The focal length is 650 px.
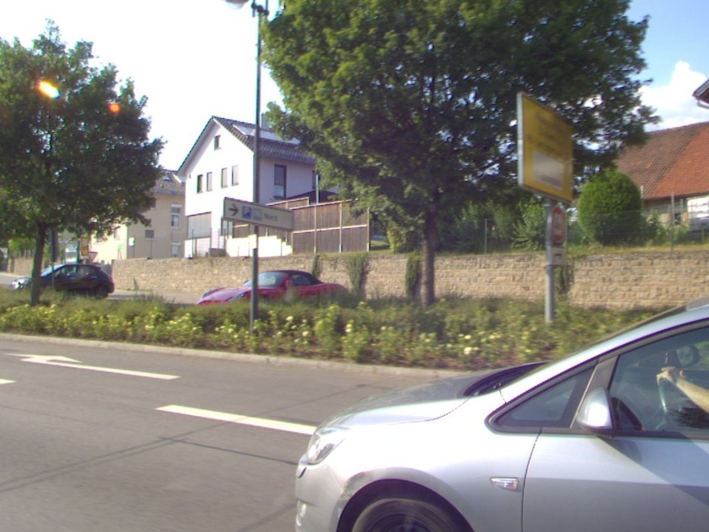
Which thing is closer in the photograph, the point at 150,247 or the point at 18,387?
the point at 18,387

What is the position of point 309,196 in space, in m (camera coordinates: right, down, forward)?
(-2.89, -4.30, 42.22)

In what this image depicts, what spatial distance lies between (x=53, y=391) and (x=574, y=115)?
29.9 ft

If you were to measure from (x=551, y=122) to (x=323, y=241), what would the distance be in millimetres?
23799

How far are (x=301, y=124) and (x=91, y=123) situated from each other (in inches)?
251

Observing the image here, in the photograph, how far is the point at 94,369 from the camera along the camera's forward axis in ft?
33.0

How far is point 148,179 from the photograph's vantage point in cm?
1866

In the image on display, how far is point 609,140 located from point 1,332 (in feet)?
44.9

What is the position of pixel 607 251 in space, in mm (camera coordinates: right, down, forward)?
(8198, -476, 20823)

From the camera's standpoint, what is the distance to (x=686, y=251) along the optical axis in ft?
60.8

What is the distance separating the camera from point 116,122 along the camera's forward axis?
18.5 meters

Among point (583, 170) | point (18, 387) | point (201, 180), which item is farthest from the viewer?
point (201, 180)

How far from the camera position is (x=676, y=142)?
132 feet

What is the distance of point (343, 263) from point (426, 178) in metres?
18.0

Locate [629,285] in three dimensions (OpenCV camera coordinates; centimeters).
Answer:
(801, 55, 1868)

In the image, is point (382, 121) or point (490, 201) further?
point (490, 201)

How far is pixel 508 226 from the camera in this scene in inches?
928

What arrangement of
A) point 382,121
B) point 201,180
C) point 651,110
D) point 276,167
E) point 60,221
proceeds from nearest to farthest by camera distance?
point 382,121
point 651,110
point 60,221
point 276,167
point 201,180

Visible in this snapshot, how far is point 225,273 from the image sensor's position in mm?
36992

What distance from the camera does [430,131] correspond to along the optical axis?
36.3 ft

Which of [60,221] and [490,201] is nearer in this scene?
[490,201]

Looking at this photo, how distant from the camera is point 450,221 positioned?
2565cm

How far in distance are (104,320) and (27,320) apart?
2157 mm
